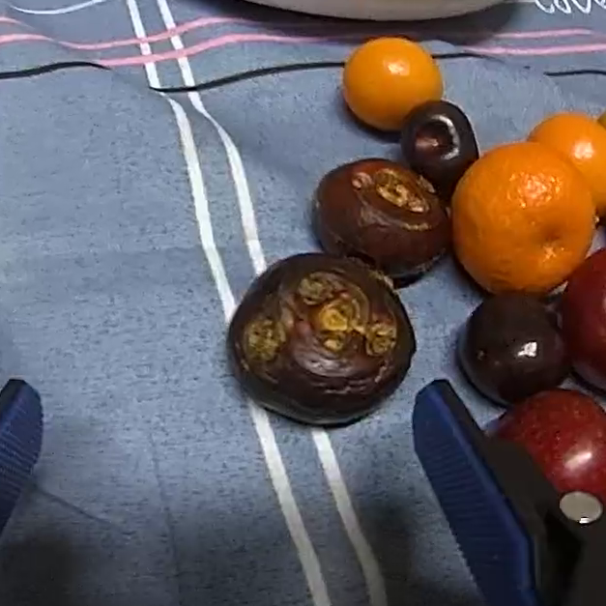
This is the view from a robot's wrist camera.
object width the dark brown fruit located at column 319, row 337 ... 0.04 meters.
the big orange located at column 523, row 211 to the dark brown fruit located at column 319, row 337 straight line ... 0.07 meters.
the big orange located at column 523, row 211 depth estimate ... 0.15 meters.
the dark brown fruit located at column 319, row 337 distance from lens ... 0.13 meters.
